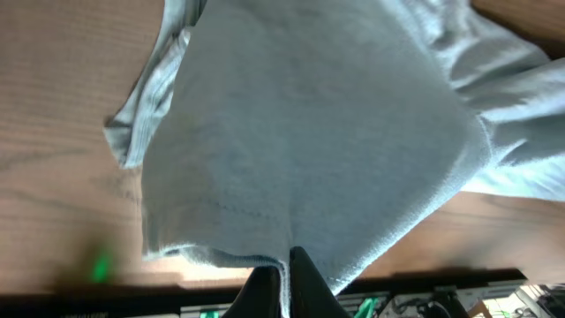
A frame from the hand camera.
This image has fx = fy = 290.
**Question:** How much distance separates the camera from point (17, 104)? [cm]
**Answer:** 19.4 cm

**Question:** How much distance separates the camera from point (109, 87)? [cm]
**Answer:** 20.1 cm

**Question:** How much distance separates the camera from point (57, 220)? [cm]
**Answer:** 25.5 cm

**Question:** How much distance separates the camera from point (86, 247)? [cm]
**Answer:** 28.0 cm

